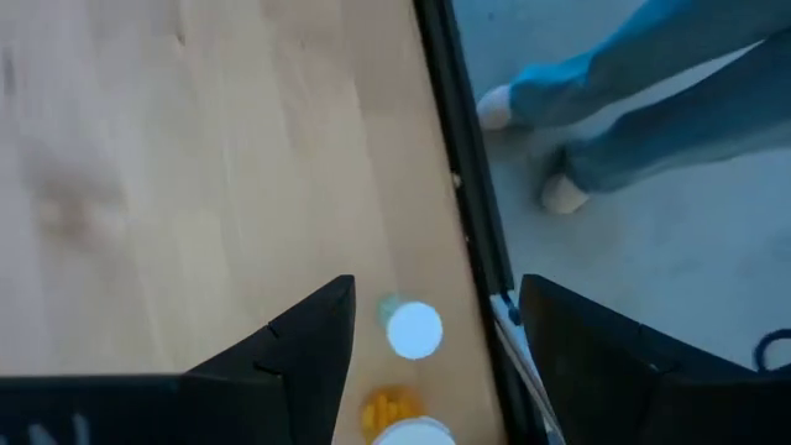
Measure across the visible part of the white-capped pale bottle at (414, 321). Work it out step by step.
Real size ≈ 2.6 cm
Opposite edges: (386, 335), (437, 311)
Size in pixels = √((437 − 386)² + (335 − 311)²) = 56 px
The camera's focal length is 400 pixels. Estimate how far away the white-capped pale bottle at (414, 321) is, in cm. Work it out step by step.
Distance = focal length × real size / size in pixels = 400 × 2.6 / 56 = 18.6 cm
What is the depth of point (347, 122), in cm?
25.3
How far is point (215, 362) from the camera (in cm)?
6.2
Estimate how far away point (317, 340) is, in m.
0.073
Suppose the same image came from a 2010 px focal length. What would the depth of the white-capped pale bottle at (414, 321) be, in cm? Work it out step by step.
Distance = focal length × real size / size in pixels = 2010 × 2.6 / 56 = 93.3 cm
